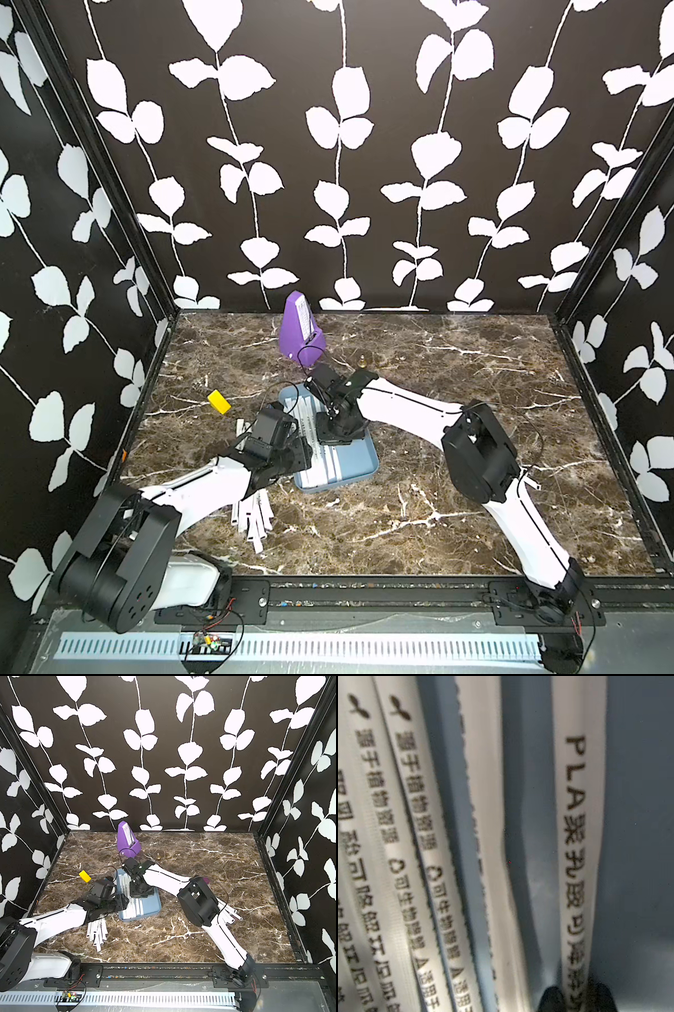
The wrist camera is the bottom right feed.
what is distance of the spot at pixel x=387, y=1010 to the camera
Approximately 0.121 metres.
How far is the single straw at x=577, y=804 from where the picture was taken?
Approximately 0.075 metres.
Report the point-to-point distance between the spot at pixel x=626, y=925 and the single straw at x=577, y=804.
Approximately 0.033 metres.
